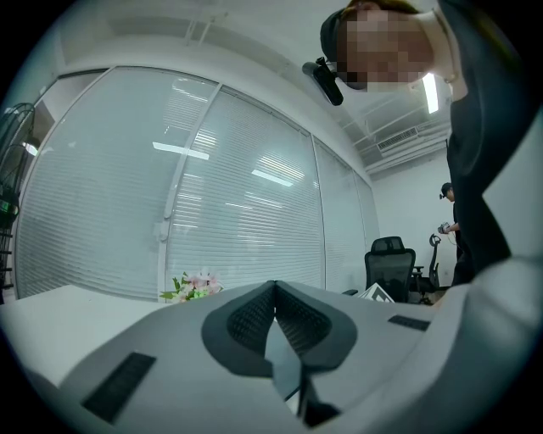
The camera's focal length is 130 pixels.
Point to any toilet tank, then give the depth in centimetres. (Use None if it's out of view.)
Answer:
None
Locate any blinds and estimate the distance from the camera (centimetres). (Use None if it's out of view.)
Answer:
<246, 195>, 73 centimetres
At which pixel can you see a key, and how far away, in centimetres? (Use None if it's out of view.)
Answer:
None
